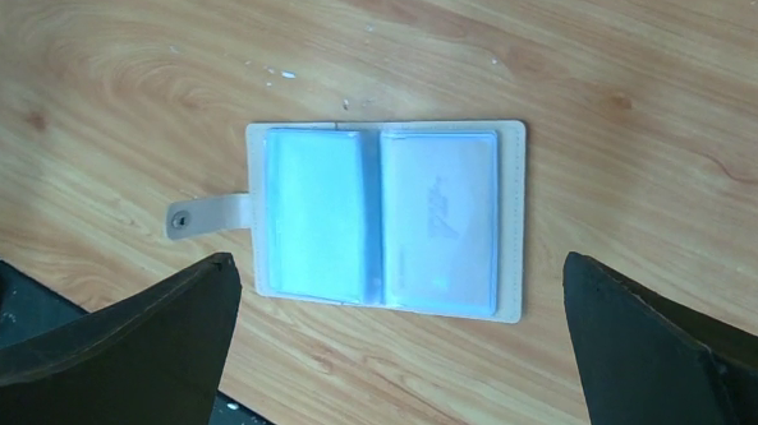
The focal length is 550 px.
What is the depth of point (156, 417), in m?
0.10
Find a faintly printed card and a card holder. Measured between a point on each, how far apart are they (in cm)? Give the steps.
Faintly printed card: at (439, 218), depth ≈ 28.7 cm
Card holder: at (387, 218), depth ≈ 29.6 cm
Difference in the image plane ≈ 2.7 cm
Depth difference = 29.6 - 28.7 = 0.9 cm
Total distance = √(difference in the image plane² + depth difference²) = √(2.7² + 0.9²) = 2.8 cm
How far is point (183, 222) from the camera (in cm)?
30.5
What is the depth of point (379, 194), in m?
0.30
